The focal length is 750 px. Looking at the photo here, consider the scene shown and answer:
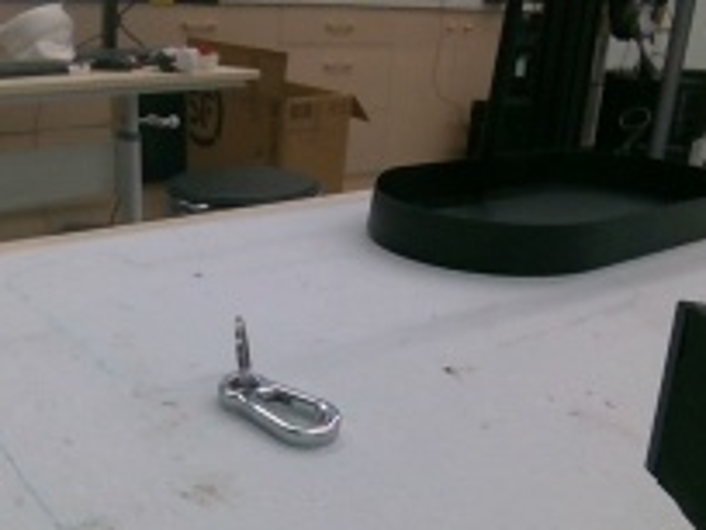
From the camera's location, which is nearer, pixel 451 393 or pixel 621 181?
pixel 451 393

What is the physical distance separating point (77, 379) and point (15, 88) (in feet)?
4.250

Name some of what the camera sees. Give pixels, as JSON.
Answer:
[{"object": "mat", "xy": [551, 216]}]

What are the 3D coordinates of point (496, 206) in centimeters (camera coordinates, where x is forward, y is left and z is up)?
(58.8, -10.4, 4.3)

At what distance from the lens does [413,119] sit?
3.466m

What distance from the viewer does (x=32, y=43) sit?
175.5cm

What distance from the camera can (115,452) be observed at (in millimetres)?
234

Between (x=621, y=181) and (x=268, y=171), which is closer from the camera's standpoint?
(x=621, y=181)

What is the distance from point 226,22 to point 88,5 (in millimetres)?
684

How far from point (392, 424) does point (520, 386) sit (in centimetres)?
6.3

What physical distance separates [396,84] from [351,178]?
44.6 centimetres

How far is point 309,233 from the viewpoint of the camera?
0.490m

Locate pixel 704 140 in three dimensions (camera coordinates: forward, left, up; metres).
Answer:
(4.128, -1.739, 0.623)

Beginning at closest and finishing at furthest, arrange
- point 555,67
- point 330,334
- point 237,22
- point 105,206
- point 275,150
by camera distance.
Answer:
point 330,334, point 555,67, point 105,206, point 275,150, point 237,22

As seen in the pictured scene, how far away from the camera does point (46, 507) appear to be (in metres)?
0.204

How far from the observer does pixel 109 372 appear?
287 mm

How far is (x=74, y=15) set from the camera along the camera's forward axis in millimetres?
2096

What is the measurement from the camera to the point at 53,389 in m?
0.269
